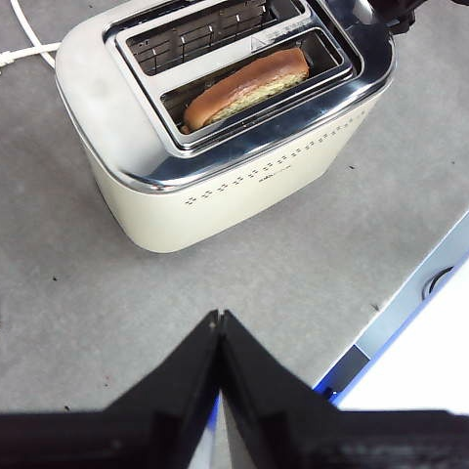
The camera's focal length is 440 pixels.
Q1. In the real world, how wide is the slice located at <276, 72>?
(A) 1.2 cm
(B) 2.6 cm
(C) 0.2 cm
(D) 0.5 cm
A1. B

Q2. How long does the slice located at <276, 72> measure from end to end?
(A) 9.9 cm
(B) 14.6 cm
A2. A

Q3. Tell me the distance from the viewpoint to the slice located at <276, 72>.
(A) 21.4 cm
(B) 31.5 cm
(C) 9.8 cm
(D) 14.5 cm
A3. B

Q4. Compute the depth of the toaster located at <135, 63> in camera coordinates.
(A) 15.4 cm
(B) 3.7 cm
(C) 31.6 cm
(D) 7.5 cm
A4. C

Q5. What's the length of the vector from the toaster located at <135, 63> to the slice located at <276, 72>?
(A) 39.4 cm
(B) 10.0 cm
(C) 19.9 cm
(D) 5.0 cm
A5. B

